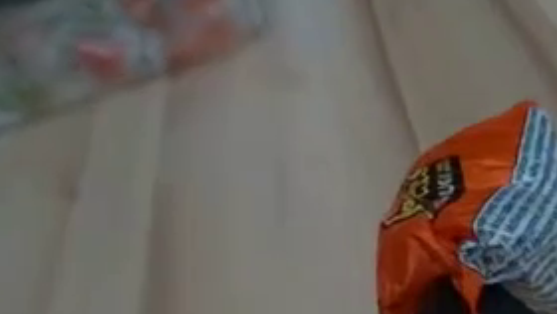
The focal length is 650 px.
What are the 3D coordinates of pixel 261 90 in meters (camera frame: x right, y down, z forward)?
(-0.008, -0.038, 0.389)

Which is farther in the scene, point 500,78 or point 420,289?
point 500,78

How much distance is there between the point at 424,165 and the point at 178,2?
374mm

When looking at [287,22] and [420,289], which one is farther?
[287,22]

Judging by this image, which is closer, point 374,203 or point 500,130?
point 500,130

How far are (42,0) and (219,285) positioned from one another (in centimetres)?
36.1

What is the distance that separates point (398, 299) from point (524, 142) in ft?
0.12

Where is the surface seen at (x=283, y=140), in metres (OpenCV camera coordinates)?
(0.004, -0.009, 0.349)

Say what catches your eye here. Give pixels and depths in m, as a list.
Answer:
- orange candy wrapper (486, 225): 0.099 m

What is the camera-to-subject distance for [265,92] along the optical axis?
1.267 feet

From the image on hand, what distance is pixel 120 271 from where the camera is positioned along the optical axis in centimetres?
31.7

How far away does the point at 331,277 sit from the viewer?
272 millimetres

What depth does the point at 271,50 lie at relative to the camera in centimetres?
41.7

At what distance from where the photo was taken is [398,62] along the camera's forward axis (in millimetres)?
366

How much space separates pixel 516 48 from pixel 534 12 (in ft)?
0.12

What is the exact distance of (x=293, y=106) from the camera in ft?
1.21

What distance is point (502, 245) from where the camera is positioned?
0.318ft

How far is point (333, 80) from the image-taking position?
0.37m
